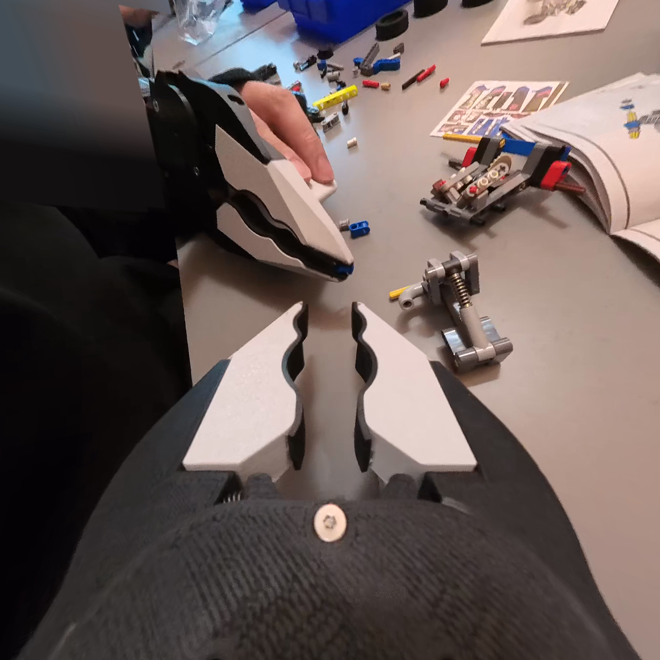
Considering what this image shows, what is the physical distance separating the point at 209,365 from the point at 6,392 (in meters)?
0.101

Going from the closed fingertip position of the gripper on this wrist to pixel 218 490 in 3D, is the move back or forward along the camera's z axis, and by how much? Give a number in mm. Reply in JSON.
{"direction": "back", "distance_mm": 95}

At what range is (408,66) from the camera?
0.323 m

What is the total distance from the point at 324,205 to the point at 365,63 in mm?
239

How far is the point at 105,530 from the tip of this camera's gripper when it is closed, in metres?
0.121

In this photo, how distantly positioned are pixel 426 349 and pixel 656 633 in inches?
5.02

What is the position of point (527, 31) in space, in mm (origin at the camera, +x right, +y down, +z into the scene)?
(201, -304, 282)

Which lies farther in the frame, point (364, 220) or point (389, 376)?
point (364, 220)

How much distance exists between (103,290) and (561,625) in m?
0.290

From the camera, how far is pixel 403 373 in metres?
0.088

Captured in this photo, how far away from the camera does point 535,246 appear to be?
0.174m

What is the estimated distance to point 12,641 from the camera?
0.436ft

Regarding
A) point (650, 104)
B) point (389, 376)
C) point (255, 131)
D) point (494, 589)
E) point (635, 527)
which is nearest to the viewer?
point (494, 589)

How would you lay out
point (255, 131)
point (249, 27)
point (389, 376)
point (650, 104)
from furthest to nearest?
point (249, 27), point (650, 104), point (255, 131), point (389, 376)

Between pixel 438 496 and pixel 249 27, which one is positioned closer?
pixel 438 496

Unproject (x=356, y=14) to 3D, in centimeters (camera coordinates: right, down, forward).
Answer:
(3.8, -44.7, 39.2)

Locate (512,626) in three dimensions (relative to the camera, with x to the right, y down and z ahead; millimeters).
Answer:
(26, 42, 39)

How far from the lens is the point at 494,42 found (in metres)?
0.292

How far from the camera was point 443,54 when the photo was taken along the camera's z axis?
1.028 ft

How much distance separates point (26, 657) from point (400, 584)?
2.13 inches

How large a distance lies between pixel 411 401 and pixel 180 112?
0.194m

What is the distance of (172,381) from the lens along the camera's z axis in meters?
0.221

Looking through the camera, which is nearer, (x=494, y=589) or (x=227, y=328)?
(x=494, y=589)

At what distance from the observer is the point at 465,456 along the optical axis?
0.065m

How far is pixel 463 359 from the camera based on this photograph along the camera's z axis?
13.3 centimetres

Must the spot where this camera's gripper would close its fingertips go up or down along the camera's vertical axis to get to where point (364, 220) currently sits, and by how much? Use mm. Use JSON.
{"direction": "up", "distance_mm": 72}

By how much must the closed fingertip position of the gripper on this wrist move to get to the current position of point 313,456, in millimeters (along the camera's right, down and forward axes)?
(-9, 85, 1)
